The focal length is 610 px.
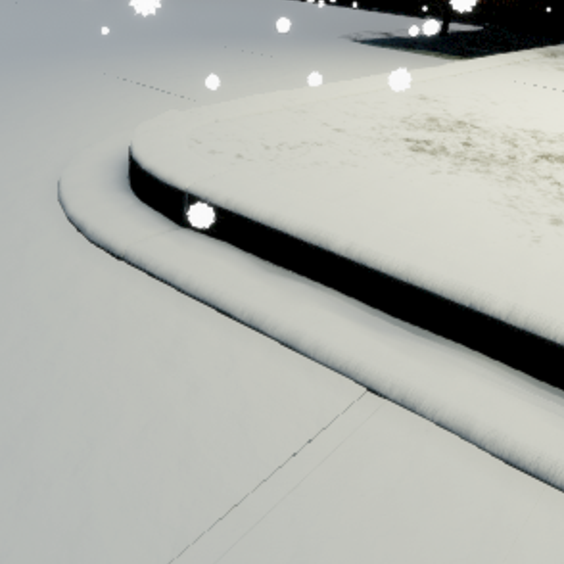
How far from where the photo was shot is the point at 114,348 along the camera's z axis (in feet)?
7.08

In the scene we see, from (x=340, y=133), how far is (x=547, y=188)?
1302mm

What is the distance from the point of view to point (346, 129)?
428 cm

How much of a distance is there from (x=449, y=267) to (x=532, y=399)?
1.87 ft

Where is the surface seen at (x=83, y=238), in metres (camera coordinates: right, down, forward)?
(-0.98, -0.21, 2.91)

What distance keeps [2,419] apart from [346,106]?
3888 millimetres

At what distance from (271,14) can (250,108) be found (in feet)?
36.8

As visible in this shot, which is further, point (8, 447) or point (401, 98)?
point (401, 98)

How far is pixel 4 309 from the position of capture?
2.27m

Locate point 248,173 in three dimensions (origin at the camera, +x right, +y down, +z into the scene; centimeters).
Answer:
(-19, -56, 320)

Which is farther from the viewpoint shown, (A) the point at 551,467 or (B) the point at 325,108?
(B) the point at 325,108

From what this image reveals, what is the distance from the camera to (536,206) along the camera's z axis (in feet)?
10.9

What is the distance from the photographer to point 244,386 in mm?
2068

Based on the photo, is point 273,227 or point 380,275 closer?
point 380,275

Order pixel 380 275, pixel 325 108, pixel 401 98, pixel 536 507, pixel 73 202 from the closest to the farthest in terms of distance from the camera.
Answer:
pixel 536 507
pixel 380 275
pixel 73 202
pixel 325 108
pixel 401 98

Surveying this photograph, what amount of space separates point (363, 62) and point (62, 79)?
4698 mm

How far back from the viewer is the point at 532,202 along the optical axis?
11.1 feet

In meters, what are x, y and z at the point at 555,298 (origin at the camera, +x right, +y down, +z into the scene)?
(0.95, 0.06, 2.30)

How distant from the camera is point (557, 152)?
4.33m

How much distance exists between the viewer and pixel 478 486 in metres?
1.83

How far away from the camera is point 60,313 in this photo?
230 centimetres

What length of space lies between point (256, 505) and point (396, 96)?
4.57 meters

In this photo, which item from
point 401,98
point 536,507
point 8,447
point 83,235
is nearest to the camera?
point 8,447
